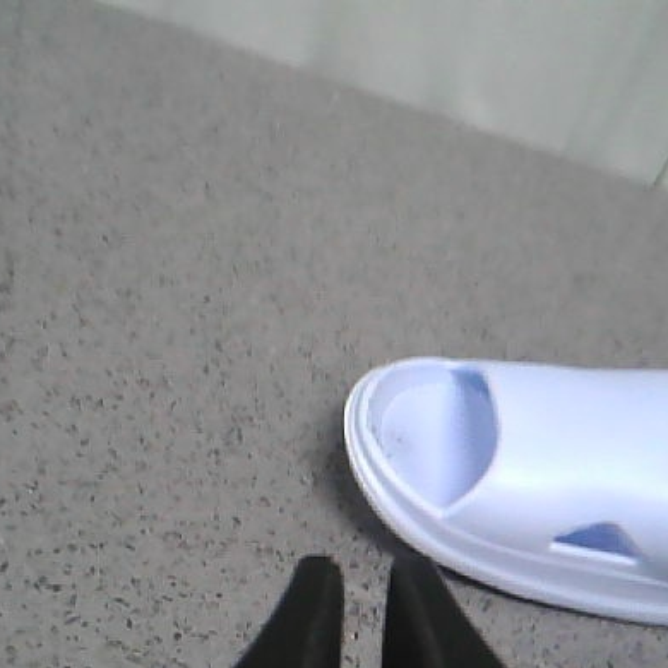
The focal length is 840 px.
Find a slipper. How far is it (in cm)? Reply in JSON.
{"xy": [583, 489], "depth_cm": 27.4}
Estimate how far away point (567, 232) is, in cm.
50.3
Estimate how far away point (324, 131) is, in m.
0.49
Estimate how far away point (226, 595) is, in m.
0.25
